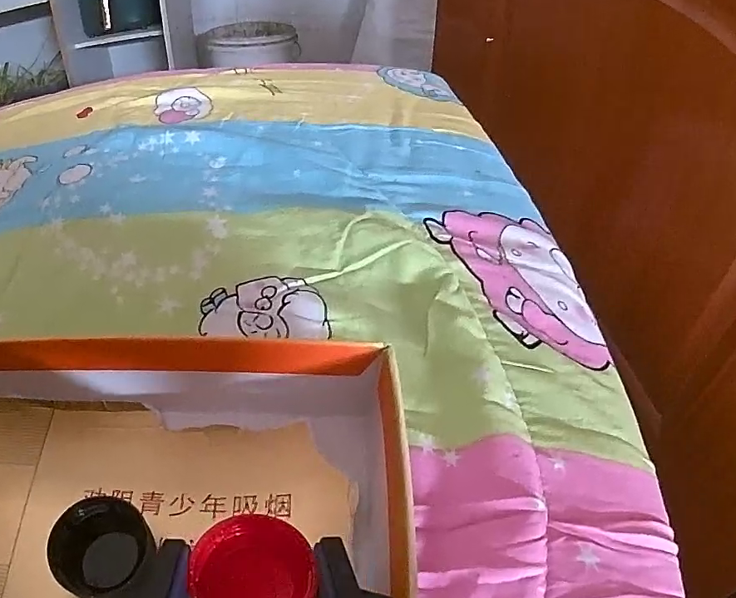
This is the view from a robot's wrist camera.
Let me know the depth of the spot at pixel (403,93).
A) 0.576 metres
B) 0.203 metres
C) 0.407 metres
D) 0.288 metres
C) 0.407 metres
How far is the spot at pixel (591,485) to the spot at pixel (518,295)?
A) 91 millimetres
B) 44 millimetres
A) 91 millimetres
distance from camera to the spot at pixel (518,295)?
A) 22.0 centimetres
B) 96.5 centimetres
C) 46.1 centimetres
A) 22.0 centimetres
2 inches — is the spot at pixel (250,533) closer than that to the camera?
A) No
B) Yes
A) No
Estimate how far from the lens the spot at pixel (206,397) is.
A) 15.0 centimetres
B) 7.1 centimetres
A) 15.0 centimetres
